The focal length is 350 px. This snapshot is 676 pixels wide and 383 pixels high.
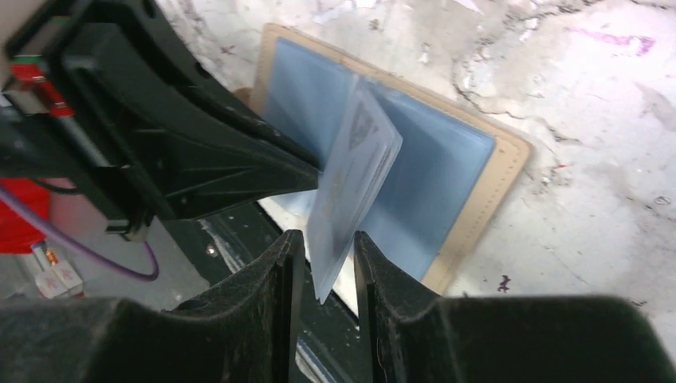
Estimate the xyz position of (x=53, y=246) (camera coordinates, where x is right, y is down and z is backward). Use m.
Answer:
(-0.561, 0.105, -0.670)

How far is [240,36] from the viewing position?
22.3 cm

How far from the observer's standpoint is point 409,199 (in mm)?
177

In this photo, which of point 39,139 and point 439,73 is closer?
point 39,139

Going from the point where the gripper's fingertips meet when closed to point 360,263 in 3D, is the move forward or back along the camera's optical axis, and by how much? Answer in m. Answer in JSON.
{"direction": "back", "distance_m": 0.041}

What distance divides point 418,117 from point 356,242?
71 mm

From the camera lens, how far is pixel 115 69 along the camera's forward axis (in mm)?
117

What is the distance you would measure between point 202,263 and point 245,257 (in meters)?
0.067

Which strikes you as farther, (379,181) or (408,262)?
(408,262)

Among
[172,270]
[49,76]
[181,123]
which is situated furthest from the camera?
[172,270]

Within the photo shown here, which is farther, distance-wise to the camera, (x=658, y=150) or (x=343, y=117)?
(x=343, y=117)

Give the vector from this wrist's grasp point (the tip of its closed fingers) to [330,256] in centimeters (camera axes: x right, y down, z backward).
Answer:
(0.1, 1.0, -1.1)

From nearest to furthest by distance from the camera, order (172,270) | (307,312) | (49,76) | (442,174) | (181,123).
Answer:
(49,76) < (181,123) < (442,174) < (307,312) < (172,270)

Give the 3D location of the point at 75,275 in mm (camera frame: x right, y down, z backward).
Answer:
(-471, 146, -608)

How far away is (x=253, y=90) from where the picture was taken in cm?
22.5

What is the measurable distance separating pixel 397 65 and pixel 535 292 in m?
0.123

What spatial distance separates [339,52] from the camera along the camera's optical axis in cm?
18.2

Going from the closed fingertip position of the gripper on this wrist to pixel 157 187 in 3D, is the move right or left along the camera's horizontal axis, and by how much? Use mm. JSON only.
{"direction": "left", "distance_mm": 80}

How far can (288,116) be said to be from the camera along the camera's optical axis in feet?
0.693

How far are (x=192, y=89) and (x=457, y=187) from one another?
12.9 cm

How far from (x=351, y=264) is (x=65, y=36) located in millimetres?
172

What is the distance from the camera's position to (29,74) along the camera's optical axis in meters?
0.107

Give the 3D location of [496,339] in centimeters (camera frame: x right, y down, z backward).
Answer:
(1.4, 1.3, -3.1)

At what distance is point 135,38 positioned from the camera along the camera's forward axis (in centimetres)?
13.7

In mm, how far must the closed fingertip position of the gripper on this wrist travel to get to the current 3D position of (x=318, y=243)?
32

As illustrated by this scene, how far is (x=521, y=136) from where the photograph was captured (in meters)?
0.142

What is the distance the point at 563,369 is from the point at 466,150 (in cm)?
13.5
